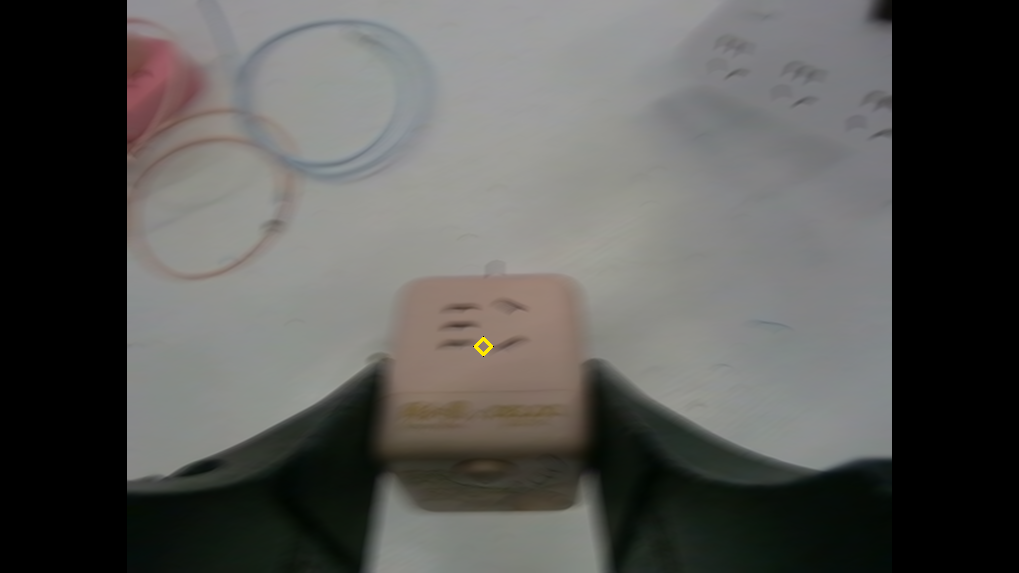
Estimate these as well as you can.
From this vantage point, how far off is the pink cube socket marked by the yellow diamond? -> Roughly 123 mm
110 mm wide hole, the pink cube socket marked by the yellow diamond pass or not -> Yep
